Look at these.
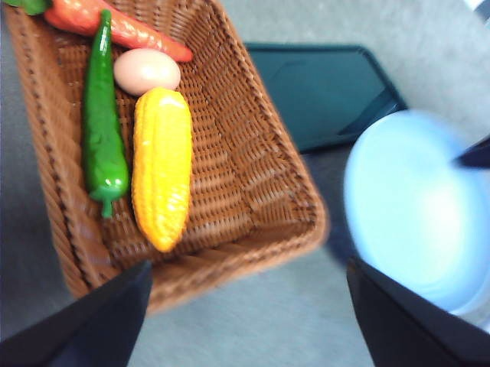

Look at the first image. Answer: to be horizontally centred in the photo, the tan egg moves right.
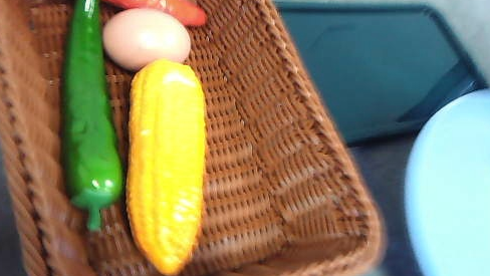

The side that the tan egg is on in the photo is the left.
